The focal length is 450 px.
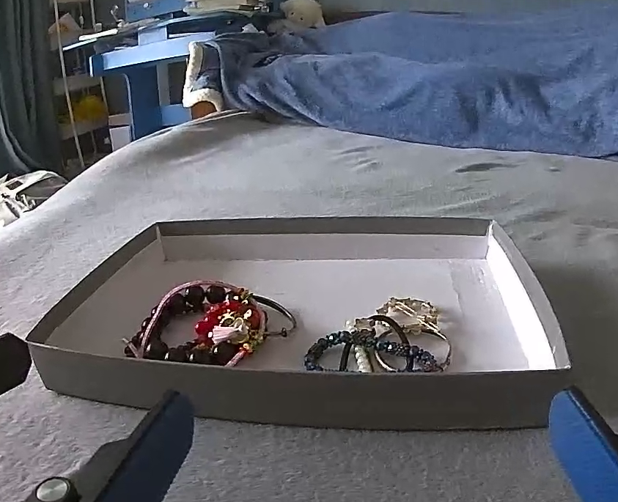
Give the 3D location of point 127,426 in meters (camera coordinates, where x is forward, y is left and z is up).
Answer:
(0.211, 0.097, -0.089)

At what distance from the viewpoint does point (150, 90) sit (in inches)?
77.26

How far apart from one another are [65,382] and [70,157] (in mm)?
2133

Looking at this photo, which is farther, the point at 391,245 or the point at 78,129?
the point at 78,129

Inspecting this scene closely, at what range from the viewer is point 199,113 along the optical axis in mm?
1147

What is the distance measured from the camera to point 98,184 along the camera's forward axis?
2.126 feet

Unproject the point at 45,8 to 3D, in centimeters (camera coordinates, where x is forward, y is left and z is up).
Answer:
(167.6, 131.2, 116.7)

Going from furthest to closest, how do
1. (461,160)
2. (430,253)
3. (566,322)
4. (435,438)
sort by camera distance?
(461,160), (430,253), (566,322), (435,438)

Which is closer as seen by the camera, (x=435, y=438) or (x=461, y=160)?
(x=435, y=438)

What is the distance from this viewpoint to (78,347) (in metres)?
0.262

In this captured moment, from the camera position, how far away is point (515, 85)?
2.923 feet

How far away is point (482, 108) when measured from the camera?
2.964ft

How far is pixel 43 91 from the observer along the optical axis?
5.947 feet

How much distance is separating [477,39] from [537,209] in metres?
0.763

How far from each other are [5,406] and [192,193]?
0.413m

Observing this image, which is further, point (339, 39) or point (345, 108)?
point (339, 39)

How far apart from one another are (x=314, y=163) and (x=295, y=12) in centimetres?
121.0

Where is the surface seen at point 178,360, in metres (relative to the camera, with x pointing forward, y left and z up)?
(0.246, 0.076, -0.061)

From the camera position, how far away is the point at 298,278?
347 mm

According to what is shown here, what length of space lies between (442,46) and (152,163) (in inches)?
31.37

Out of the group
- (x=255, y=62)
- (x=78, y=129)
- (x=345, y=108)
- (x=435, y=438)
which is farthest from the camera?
(x=78, y=129)

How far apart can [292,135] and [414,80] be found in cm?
31.1

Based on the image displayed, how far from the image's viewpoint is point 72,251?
17.30 inches
